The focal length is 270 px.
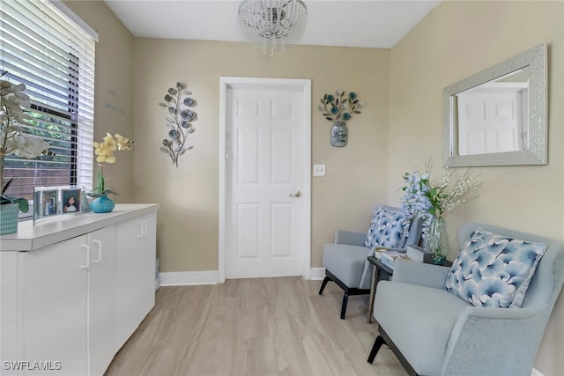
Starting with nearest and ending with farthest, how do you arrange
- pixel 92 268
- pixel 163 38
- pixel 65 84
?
pixel 92 268
pixel 65 84
pixel 163 38

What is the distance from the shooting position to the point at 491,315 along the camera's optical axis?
1.10 meters

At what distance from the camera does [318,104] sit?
9.29ft

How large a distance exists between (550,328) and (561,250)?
439 millimetres

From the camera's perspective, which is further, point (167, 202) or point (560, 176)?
point (167, 202)

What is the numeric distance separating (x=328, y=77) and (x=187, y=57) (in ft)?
4.81

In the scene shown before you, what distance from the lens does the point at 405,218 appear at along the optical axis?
7.18ft

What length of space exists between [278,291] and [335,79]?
7.39ft

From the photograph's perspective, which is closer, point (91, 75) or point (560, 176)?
point (560, 176)

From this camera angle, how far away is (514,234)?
56.3 inches

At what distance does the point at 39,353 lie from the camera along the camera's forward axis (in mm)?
948

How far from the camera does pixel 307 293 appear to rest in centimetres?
253

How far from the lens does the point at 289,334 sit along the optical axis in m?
1.87

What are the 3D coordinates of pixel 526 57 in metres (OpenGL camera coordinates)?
(1.29, 0.69, -1.41)

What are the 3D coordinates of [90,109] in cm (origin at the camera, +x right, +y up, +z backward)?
(-141, 58, -196)

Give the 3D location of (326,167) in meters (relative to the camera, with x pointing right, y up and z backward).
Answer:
(0.48, 0.22, -2.87)

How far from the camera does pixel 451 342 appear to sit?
1.12 m

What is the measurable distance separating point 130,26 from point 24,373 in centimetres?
271

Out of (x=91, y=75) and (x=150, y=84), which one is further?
(x=150, y=84)

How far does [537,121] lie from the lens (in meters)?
1.36

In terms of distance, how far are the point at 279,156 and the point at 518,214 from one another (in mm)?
1993

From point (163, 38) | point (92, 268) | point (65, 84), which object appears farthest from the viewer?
point (163, 38)

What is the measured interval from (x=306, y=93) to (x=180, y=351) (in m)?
2.49
